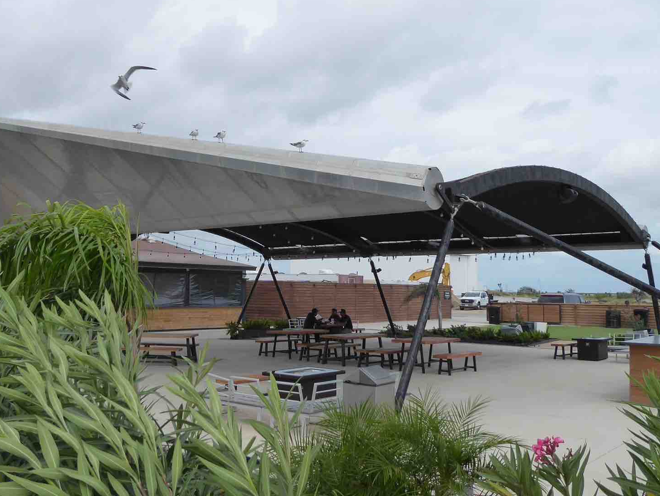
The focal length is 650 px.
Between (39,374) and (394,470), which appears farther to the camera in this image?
(394,470)

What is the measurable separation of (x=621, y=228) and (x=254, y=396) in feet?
33.6

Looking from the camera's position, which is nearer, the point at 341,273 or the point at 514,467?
the point at 514,467

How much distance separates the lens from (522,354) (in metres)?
19.2

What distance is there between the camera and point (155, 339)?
16936mm

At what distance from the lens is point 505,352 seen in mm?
19910

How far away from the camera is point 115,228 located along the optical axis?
4.07 meters

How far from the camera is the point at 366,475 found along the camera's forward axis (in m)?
3.70

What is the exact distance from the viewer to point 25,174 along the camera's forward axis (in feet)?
47.3

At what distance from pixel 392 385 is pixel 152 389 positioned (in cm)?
596

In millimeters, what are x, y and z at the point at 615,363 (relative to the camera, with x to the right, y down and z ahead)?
(7381, 2986, 17561)

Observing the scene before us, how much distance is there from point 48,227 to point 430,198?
18.4 feet

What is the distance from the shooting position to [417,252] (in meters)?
20.4

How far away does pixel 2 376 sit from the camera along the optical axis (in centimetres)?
208

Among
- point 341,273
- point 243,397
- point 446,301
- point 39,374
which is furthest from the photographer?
point 341,273

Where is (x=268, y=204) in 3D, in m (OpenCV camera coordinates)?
(-1.02, -0.73, 10.73)

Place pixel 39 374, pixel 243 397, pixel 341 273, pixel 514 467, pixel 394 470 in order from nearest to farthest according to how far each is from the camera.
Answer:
pixel 39 374 → pixel 514 467 → pixel 394 470 → pixel 243 397 → pixel 341 273

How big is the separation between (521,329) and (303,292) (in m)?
13.4

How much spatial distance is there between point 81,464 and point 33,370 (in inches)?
11.0

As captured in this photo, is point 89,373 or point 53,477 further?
point 89,373

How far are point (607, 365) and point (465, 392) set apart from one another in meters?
6.57

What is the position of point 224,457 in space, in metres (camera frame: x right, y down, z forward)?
(-0.25, 0.49, 1.50)

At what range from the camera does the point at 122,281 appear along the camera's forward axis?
391 centimetres
